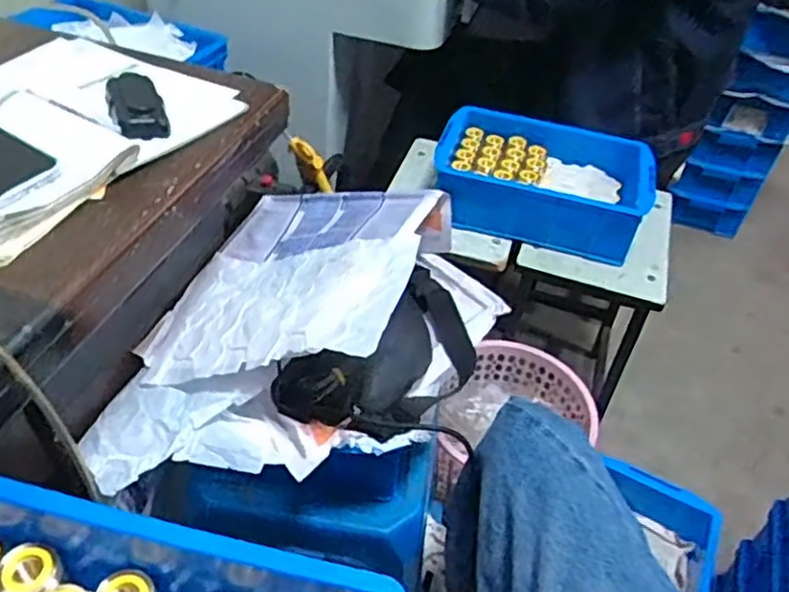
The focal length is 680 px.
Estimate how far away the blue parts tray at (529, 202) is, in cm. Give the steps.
Edges: (433, 155), (652, 208)
Physical size: about 39.1 cm
Size in the image = sqrt((652 - 433)^2 + (208 - 155)^2) = 225 px
Depth = focal length * physical size / size in the image = 680 * 39.1 / 225 = 118.2 cm
